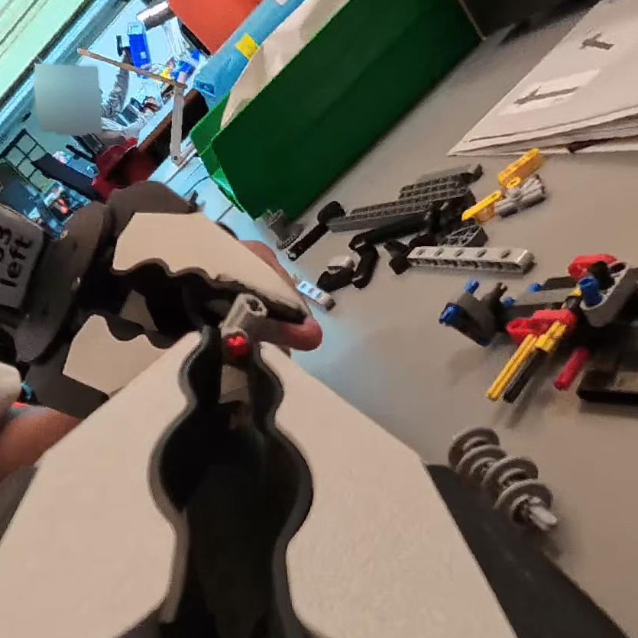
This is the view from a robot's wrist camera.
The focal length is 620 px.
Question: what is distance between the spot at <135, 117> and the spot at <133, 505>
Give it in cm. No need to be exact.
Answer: 393 centimetres.

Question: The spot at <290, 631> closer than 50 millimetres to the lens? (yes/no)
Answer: No.

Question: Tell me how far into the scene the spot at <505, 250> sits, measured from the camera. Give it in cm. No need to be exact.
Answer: 31 centimetres.

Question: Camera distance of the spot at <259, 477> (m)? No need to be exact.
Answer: 0.28 metres.

